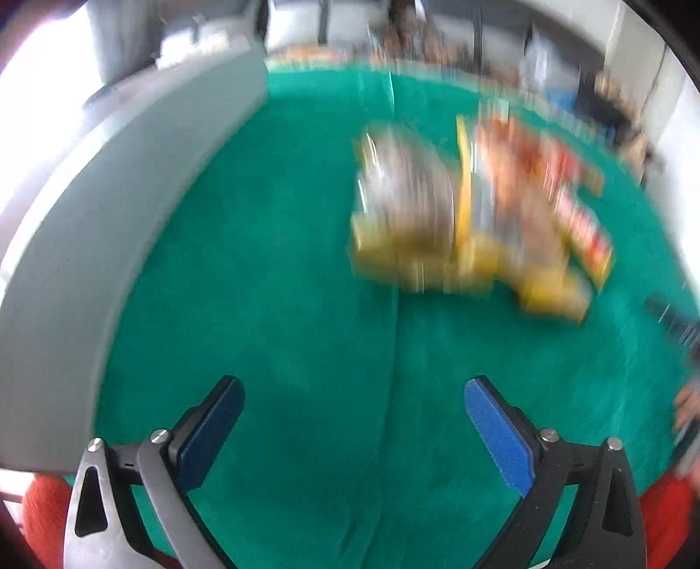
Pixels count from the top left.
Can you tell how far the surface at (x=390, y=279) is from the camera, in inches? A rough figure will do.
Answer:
6 in
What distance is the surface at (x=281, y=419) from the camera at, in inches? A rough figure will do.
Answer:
5 in
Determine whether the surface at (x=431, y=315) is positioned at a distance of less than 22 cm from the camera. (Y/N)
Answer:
Y
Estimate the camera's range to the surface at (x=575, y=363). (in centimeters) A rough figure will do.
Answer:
13 cm
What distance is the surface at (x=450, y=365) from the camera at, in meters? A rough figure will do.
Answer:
0.13 m
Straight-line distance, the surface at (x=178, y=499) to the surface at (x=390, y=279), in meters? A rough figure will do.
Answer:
0.14 m
